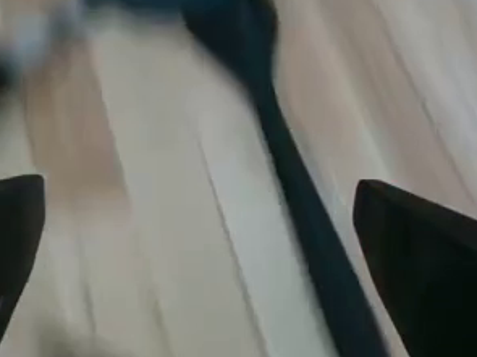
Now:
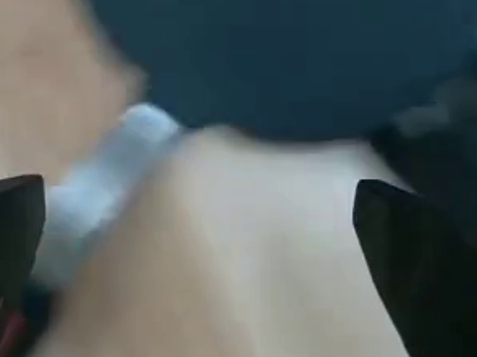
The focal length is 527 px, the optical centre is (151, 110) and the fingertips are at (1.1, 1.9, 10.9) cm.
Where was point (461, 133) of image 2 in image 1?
[228, 12]
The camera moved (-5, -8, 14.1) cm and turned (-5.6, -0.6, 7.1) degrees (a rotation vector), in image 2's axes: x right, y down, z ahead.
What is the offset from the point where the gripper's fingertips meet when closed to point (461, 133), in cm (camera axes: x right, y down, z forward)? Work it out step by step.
Match in image 1: (228, 12)
Lens distortion: small
Corrected for the turn = (228, 12) rotated by (5.6, 0.6, -7.1) degrees = (219, -52)
Shift in x = 219 - 461 = -242 px
Pixels from centre = 219 - 151 = 68 px
Depth = (focal length * move right - pixels from centre * move ahead) / shift = (527 * (-5) - 68 * 14.1) / (-242) = (-2635 - 958.8) / (-242) = -3593.8 / (-242) = 14.9 cm
Right of the camera = (x - centre x) * depth / focal length = (461 - 151) * 14.9 / 527 = 8.8 cm
Down from the camera = (y - centre y) * depth / focal length = (133 - 110) * 14.9 / 527 = 0.7 cm
From the fingertips = (right, down, depth) - fingertips = (8.8, 0.7, 14.9) - (1.1, 1.9, 10.9) = (7.7, -1.2, 4.0) cm
Between the fingers? no
